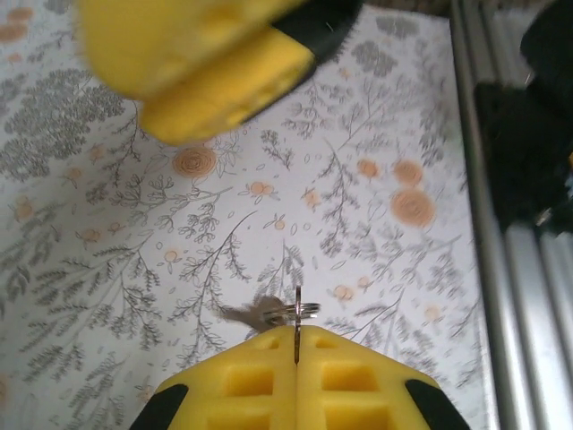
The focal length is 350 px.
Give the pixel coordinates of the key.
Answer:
(296, 313)

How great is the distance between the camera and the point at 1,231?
0.886 ft

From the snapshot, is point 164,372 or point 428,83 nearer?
point 164,372

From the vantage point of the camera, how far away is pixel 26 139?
322 millimetres

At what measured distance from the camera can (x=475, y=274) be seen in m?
0.28

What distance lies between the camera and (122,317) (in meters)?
0.24

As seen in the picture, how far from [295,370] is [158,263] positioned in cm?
22.1

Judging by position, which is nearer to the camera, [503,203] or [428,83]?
[503,203]

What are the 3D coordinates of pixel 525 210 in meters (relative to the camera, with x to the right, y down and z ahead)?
(0.209, -0.004, 0.306)

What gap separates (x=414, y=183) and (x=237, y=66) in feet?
0.82

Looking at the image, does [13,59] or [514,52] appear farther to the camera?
[514,52]

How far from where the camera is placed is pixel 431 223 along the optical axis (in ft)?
0.99

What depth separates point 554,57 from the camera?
0.854 feet

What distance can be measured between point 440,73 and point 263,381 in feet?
1.48

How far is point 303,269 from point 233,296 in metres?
0.06

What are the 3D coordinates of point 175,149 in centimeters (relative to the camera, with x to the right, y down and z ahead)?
(-10.7, -6.3, 32.8)

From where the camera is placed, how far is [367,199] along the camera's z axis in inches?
12.31

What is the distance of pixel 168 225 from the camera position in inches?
11.18
